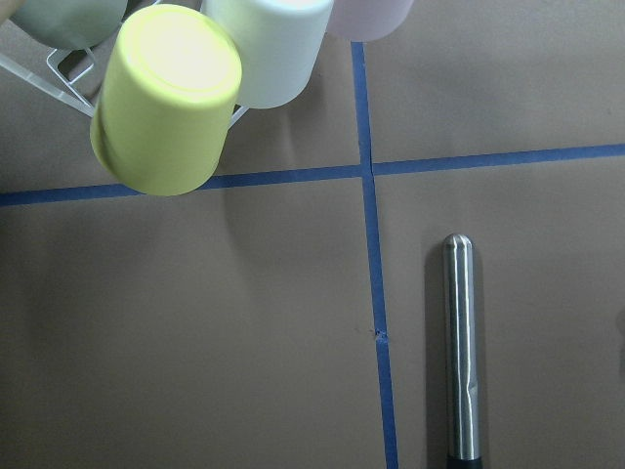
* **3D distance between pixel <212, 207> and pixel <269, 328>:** 0.106 m
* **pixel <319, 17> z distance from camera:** 0.221 m
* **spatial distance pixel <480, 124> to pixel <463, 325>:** 0.161 m
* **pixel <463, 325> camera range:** 0.349 m
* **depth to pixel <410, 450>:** 0.367 m
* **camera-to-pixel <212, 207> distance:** 0.357 m
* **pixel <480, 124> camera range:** 0.366 m
